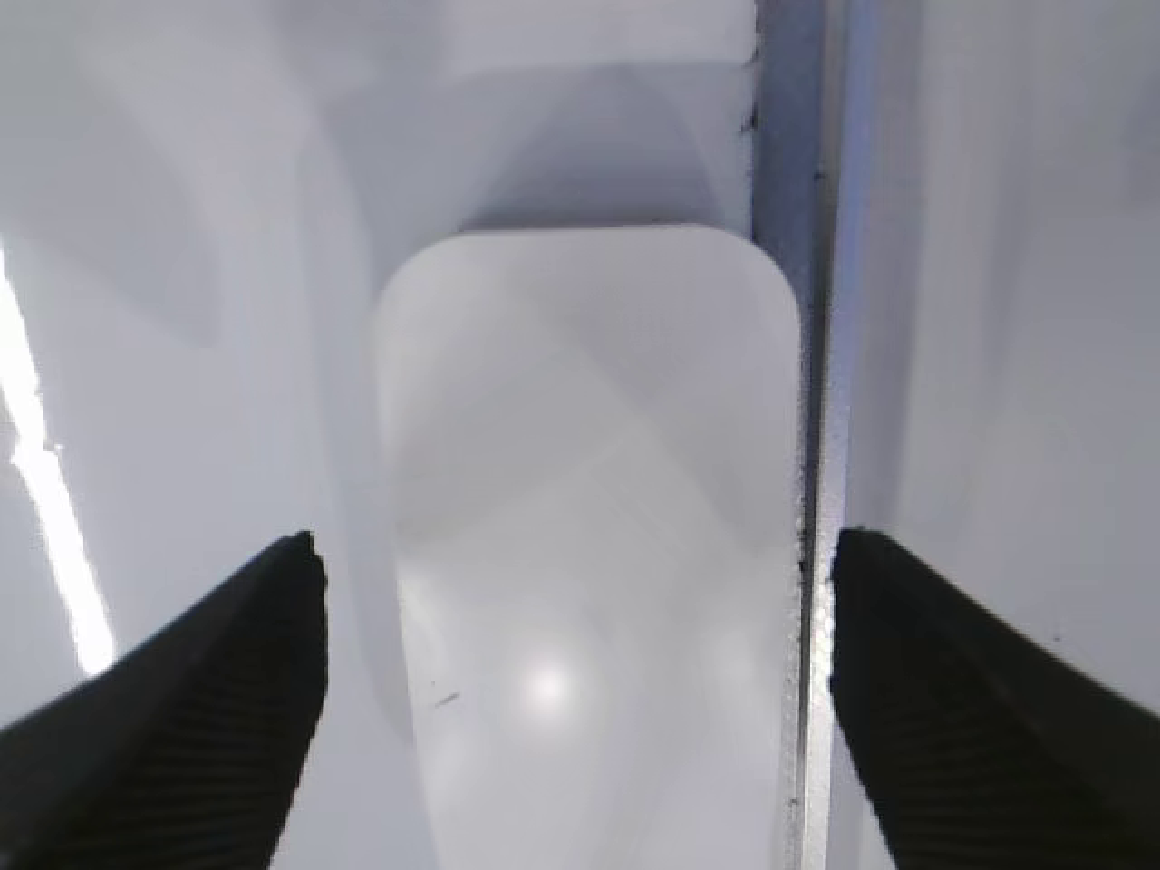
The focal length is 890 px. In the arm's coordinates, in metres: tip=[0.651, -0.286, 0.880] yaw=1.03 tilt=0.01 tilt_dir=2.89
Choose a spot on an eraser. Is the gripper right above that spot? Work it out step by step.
Eraser: at (582, 361)
Where the gripper would land: (573, 492)
Offset right in the picture ≈ 0.001 m
Offset up in the picture ≈ 0.023 m
Picture right, in the arm's axes = (cos(yaw), sin(yaw)) = (cos(1.03), sin(1.03)) = (0.515, 0.857)
Picture up, in the arm's axes = (-sin(yaw), cos(yaw)) = (-0.857, 0.515)
Move = offset right × picture right + offset up × picture up = 0.001 × (0.515, 0.857) + 0.023 × (-0.857, 0.515) = (-0.019, 0.013) m
Target = tip + move = (0.651, -0.286) + (-0.019, 0.013) = (0.632, -0.273) m
Distance to move = √((-0.019)² + 0.013²) = 0.023 m
Lined up (within 0.02 m)? 0.023 ≥ 0.02, so no
